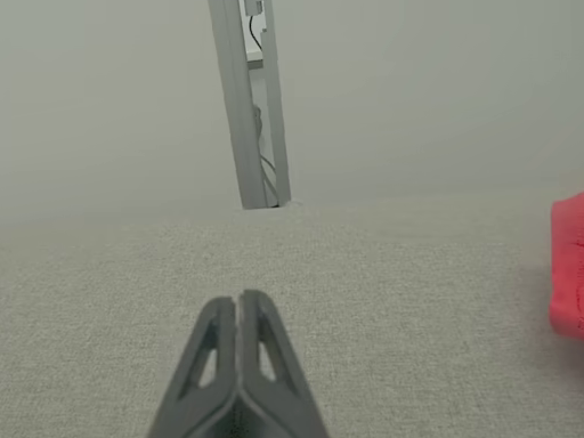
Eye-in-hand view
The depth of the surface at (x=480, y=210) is 420 millimetres.
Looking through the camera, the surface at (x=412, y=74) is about 724 millimetres away.
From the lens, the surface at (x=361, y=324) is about 300 millimetres away.
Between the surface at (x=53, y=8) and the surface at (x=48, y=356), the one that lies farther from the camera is the surface at (x=53, y=8).
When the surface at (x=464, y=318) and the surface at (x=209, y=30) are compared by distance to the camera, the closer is the surface at (x=464, y=318).
